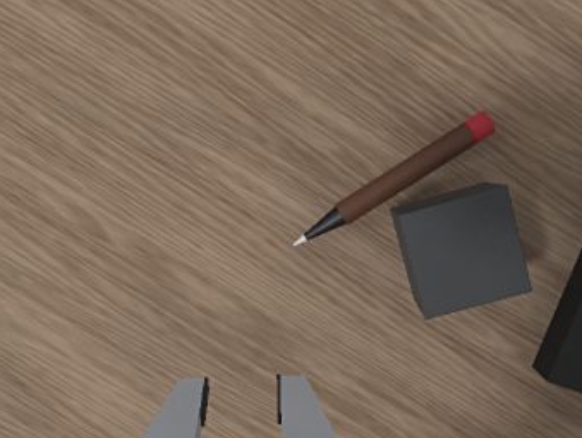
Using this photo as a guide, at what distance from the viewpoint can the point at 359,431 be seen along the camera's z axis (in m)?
0.44

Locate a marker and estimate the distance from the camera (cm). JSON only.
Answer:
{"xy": [404, 174], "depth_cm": 41.0}

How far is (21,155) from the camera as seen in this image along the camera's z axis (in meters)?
0.44

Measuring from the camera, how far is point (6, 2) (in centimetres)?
42.9

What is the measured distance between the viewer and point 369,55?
420mm

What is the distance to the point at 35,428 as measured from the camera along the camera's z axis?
449 mm

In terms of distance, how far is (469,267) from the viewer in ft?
1.21

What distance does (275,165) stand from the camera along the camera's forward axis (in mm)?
428

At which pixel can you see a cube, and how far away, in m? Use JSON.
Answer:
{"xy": [460, 249], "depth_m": 0.369}
